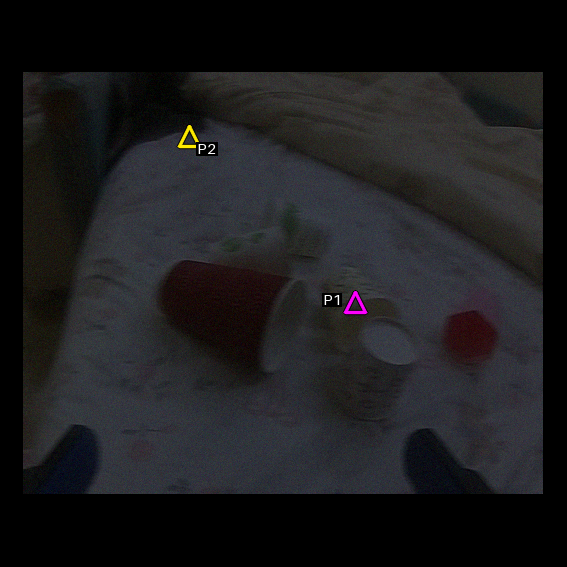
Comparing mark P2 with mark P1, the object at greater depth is mark P2.
